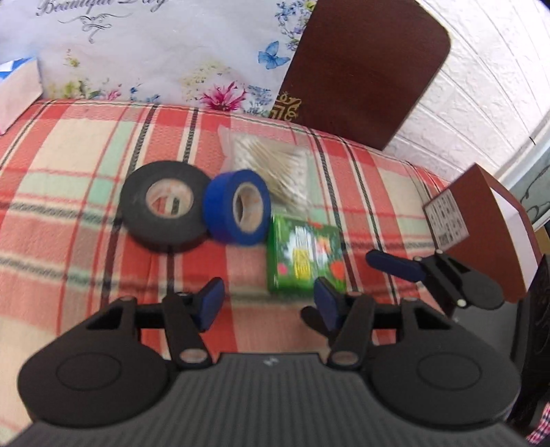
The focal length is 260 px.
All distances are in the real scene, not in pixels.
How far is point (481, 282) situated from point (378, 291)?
10.1cm

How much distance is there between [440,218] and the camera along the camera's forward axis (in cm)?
28.7

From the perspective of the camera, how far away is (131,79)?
24.3cm

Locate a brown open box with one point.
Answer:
(481, 220)

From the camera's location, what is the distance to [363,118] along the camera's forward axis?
0.341 m

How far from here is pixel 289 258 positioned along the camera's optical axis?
18.8cm

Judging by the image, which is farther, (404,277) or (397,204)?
(397,204)

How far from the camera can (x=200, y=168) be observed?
22.6 cm

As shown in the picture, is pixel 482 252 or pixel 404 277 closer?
pixel 404 277

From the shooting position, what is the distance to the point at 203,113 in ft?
0.904

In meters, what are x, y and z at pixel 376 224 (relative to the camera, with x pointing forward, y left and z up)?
(0.272, -0.122, -0.002)

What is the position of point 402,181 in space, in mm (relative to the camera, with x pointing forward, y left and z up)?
(341, -199, 60)

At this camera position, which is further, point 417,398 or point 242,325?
point 242,325

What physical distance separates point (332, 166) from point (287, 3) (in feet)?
0.658

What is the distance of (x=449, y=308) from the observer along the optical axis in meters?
0.147

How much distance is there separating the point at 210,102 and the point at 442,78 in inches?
14.62

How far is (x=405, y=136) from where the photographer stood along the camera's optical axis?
409 millimetres

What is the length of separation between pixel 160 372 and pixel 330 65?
1.098 ft
